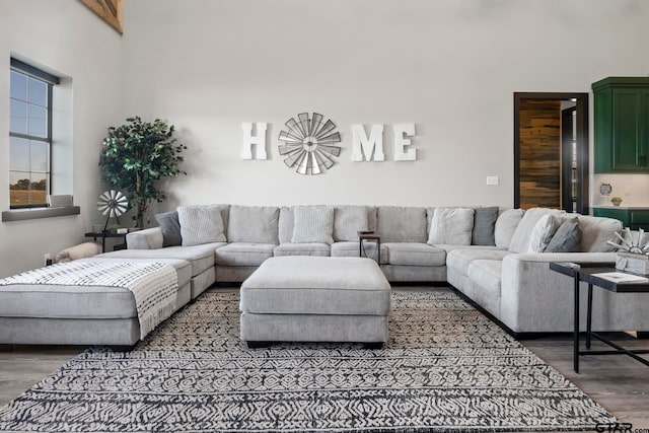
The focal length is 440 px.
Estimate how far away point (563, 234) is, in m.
3.322
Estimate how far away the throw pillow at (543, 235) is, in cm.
347.1
